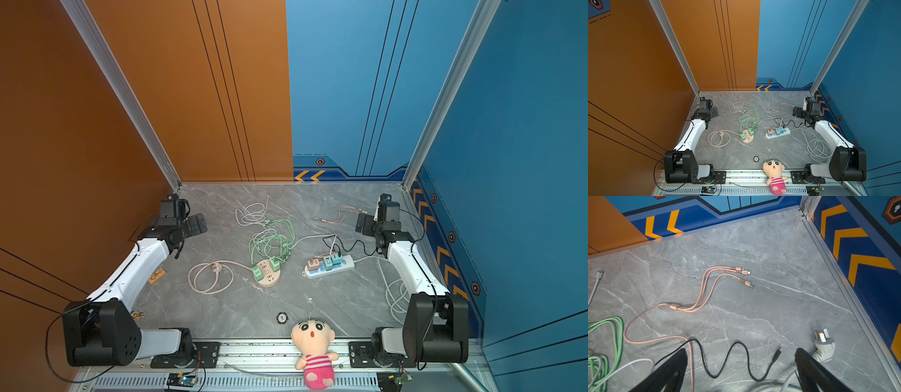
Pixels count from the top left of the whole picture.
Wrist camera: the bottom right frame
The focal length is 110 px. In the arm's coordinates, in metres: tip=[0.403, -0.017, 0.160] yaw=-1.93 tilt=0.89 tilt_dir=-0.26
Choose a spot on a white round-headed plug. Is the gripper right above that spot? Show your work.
White round-headed plug: at (824, 345)
Going straight down, the gripper lands at: (749, 348)
Error right in the picture: about 0.133 m
Error up in the picture: about 0.007 m
Picture right, in the arm's axes = (cos(yaw), sin(yaw)) = (cos(-1.93), sin(-1.93)) = (-0.352, -0.936)
Picture up, in the arm's axes = (-sin(yaw), cos(yaw)) = (0.936, -0.352)
Move = error right * picture right + error up * picture up = 0.133 * (-0.352, -0.936) + 0.007 * (0.936, -0.352) = (-0.040, -0.127) m
New position = tip + move = (0.403, -0.017) + (-0.040, -0.127) = (0.363, -0.144) m
Length of the move = sqrt((-0.040)^2 + (-0.127)^2) = 0.133 m
Lined up (within 0.02 m)? 0.133 >= 0.02, so no
